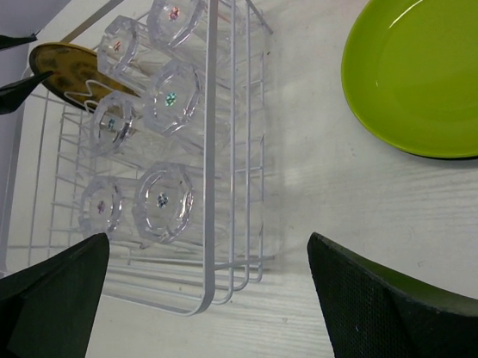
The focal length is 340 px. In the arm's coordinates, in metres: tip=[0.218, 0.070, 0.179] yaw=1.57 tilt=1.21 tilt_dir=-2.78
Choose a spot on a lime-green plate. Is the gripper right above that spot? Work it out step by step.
Lime-green plate: pixel (418, 58)
Spot straight below the gripper: (352, 236)
Gap right in the picture ~ 0.063 m
Gap up in the picture ~ 0.129 m
Picture right, in the arm's axes = (cos(yaw), sin(yaw)) = (cos(1.57), sin(1.57)) = (0.001, 1.000)
Picture up, in the arm's axes = (-sin(yaw), cos(yaw)) = (-1.000, 0.001)
Move = gap right * picture right + gap up * picture up = 0.063 * (0.001, 1.000) + 0.129 * (-1.000, 0.001) = (-0.129, 0.063) m
Goal = tip + move = (0.218, 0.070) + (-0.129, 0.063) = (0.089, 0.133) m
Length of the move = sqrt((-0.129)**2 + 0.063**2) = 0.144 m
Lined up (within 0.02 m)? 0.144 >= 0.02, so no
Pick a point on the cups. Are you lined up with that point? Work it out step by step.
Cups: pixel (163, 199)
Spot straight below the gripper: (352, 236)
Gap right in the picture ~ -0.102 m
Gap up in the picture ~ 0.028 m
Picture right, in the arm's axes = (cos(yaw), sin(yaw)) = (cos(1.57), sin(1.57)) = (0.001, 1.000)
Picture up, in the arm's axes = (-sin(yaw), cos(yaw)) = (-1.000, 0.001)
Move = gap right * picture right + gap up * picture up = -0.102 * (0.001, 1.000) + 0.028 * (-1.000, 0.001) = (-0.028, -0.102) m
Goal = tip + move = (0.218, 0.070) + (-0.028, -0.102) = (0.190, -0.032) m
Length of the move = sqrt((-0.028)**2 + (-0.102)**2) = 0.106 m
Lined up (within 0.02 m)? 0.106 >= 0.02, so no
